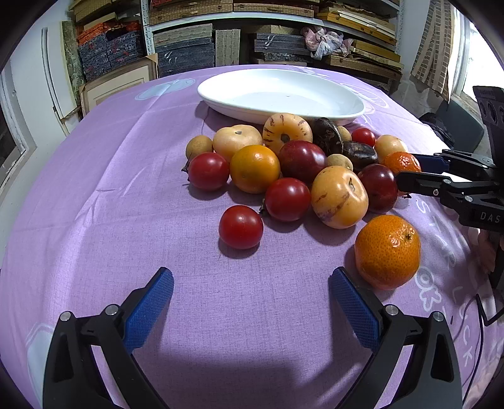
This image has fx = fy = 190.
<question>width of the small red tomato near (240,226)? In cm, please. Digits only.</question>
<answer>2.6</answer>
<question>Which is at a greater distance from the camera, the small red tomato near (240,226) or the white plate near (247,95)?</question>
<answer>white plate</answer>
<question>Determine the distance from the cherry tomato near (209,169) to the white plate near (247,95). In cm, please. Digits only.</question>
<answer>21.9</answer>
<question>Hey, which is nearer the camera, the purple cloth or the cherry tomato near (209,169)?</question>
<answer>purple cloth</answer>
<question>Give me the width of the cherry tomato near (209,169), please. In cm, please. Digits only.</question>
<answer>3.1</answer>
<question>Between the purple cloth near (251,331) and the small red tomato near (240,226), how far is it? In cm, please. Digits only.</question>
<answer>6.2</answer>
